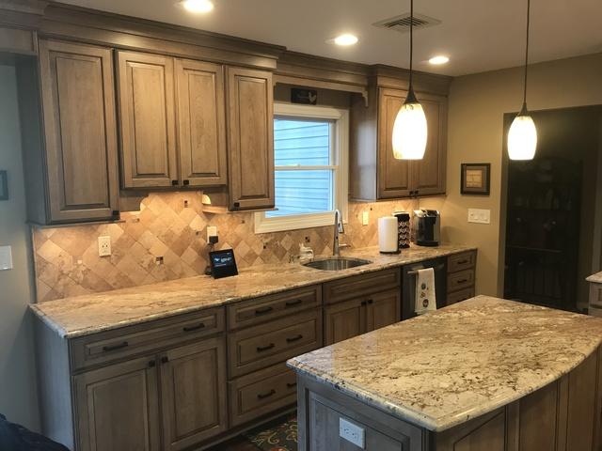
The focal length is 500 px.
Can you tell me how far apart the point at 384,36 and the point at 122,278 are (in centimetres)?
228

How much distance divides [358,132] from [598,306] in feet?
7.52

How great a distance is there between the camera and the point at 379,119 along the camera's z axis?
4254 millimetres

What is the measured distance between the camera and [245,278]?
3412 millimetres

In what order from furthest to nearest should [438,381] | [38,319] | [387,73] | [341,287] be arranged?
[387,73] → [341,287] → [38,319] → [438,381]

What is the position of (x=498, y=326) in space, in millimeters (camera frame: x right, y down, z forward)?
(955, 490, 2410)

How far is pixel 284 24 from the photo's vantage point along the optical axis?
293 centimetres

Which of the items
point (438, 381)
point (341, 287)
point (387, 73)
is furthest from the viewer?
point (387, 73)

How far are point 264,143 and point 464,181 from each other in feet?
7.43

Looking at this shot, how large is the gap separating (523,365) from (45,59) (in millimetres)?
2614

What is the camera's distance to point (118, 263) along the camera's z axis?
10.2 ft

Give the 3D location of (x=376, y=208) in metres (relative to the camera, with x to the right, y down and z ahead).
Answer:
(0.73, -0.17, 4.77)

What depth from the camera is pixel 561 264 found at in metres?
5.64

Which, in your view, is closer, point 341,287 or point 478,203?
point 341,287

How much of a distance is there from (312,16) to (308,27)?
0.71 ft

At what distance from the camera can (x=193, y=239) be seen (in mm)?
3461

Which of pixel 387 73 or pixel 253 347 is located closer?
pixel 253 347

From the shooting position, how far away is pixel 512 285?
6.02m

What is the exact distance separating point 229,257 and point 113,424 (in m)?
1.34

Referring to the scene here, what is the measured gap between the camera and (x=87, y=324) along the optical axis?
242 cm

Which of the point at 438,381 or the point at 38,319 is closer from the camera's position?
the point at 438,381

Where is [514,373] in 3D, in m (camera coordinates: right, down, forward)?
(0.79, 0.55, 1.84)

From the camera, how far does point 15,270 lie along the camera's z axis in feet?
9.05
